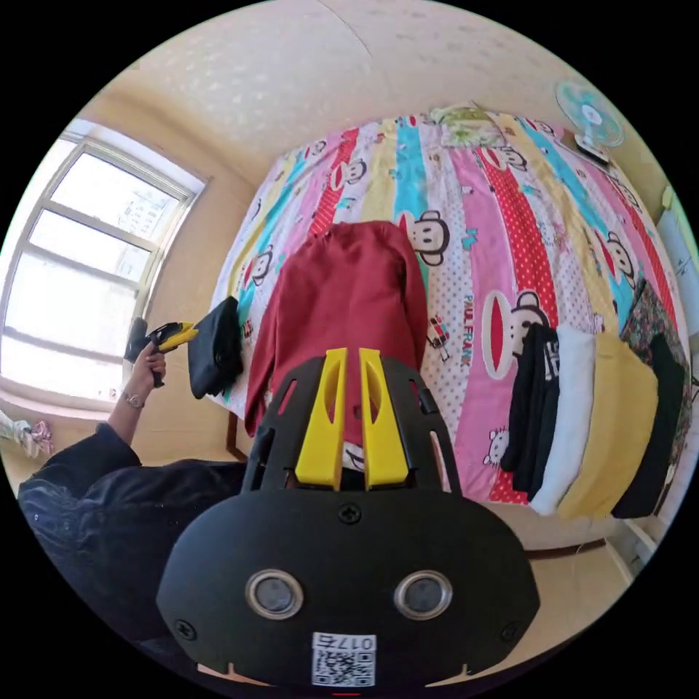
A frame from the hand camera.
Q1. The red long sleeve at x=342, y=291 is how far from the camera? Report lengths in millimeters. Roughly is fine. Answer in a sentence.
A1. The distance between the camera and the red long sleeve at x=342, y=291 comes out to 491 millimetres.

Q2. What is the depth value of the striped cartoon bedsheet at x=502, y=218? Report lengths in millimeters. Roughly is fine. Answer in a sentence.
A2. The range from the camera to the striped cartoon bedsheet at x=502, y=218 is 357 millimetres.

Q3. For this image, is the camera closer to the spot at x=507, y=384 or not, when compared with the spot at x=298, y=470?
A3. No.

Q4. quick q: the spot at x=395, y=260 farther from cam than the spot at x=287, y=196?
A4. No.

Q5. Along the viewing direction, how far away is the spot at x=320, y=214? Report lengths in millimeters. Roughly is fine. Answer in a sentence.
A5. The camera is separated from the spot at x=320, y=214 by 636 millimetres.

